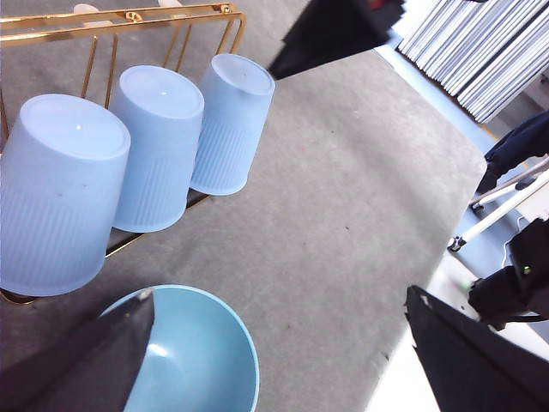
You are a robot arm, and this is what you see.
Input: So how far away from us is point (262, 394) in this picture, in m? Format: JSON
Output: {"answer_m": 0.334}
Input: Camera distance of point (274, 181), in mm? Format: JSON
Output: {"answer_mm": 496}
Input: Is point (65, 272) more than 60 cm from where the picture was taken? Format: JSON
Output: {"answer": false}
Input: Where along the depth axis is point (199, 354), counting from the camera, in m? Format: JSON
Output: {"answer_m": 0.309}
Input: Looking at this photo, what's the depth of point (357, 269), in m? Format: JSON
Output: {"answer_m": 0.474}
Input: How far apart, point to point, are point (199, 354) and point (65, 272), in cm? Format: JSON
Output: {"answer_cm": 12.0}
